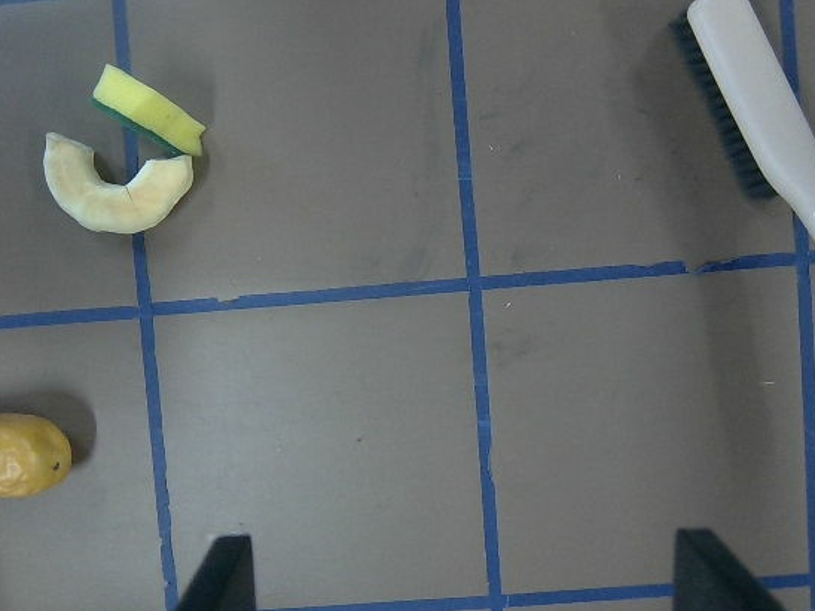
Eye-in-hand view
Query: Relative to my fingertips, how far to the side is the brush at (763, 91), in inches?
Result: 8.3 in to the right.
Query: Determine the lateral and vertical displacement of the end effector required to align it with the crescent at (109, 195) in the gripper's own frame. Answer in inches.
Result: 8.8 in to the left / 3.8 in up.
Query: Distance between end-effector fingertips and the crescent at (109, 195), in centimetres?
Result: Around 40.7 cm.
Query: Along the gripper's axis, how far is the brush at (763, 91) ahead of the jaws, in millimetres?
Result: Around 299 mm.
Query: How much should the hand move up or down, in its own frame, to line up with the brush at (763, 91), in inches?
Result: 6.4 in up.
